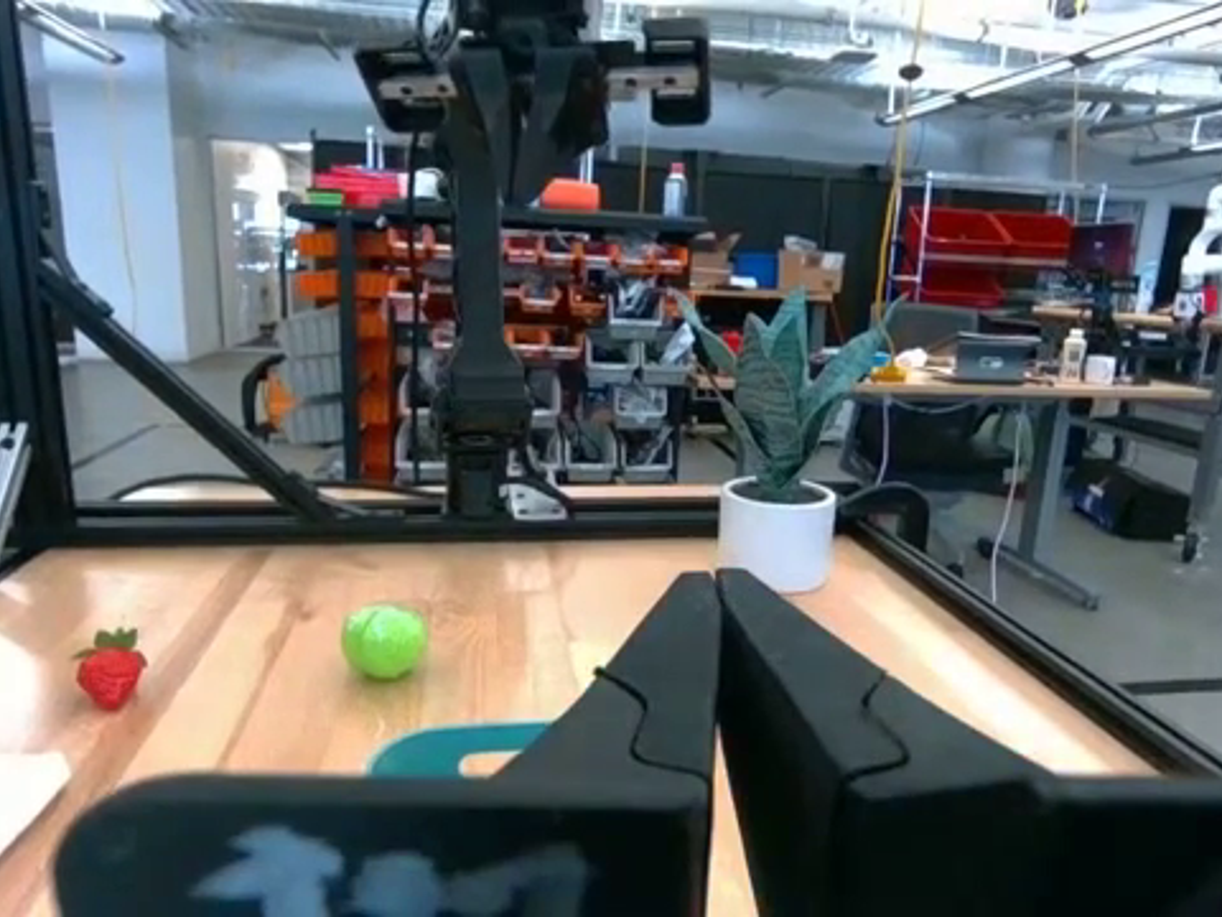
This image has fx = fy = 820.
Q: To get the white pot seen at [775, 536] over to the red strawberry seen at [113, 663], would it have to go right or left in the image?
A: left
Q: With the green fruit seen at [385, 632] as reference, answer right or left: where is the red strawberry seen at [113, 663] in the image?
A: left
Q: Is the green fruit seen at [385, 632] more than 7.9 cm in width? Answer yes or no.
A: no
